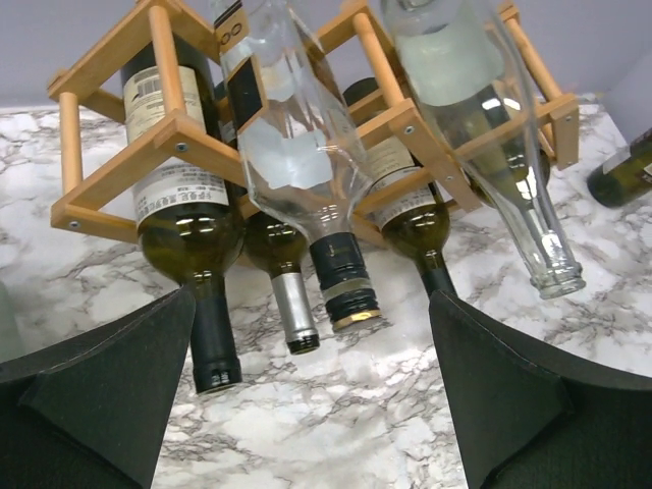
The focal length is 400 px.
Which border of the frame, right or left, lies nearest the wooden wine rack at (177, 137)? Left
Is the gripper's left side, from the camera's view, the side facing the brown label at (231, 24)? Yes
